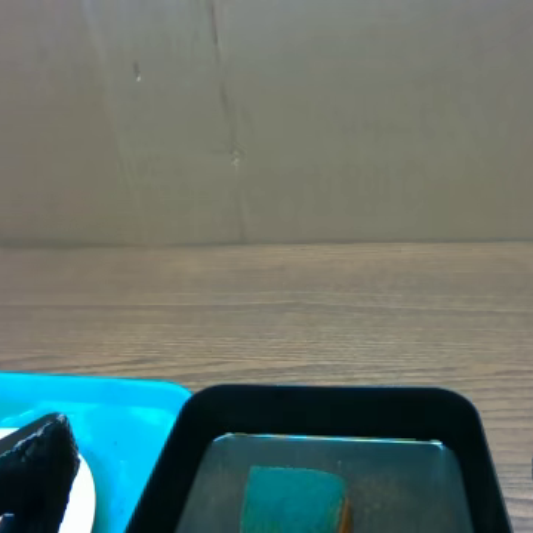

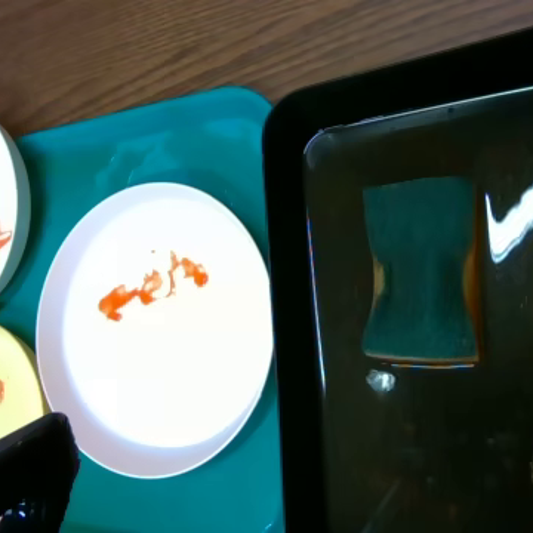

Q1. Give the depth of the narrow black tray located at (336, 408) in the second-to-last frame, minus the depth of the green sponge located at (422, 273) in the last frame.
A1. 7.3 centimetres

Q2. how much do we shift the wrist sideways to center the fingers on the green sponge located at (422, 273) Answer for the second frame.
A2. right: 6.1 centimetres

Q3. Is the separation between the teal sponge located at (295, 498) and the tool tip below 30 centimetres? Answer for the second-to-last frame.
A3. yes

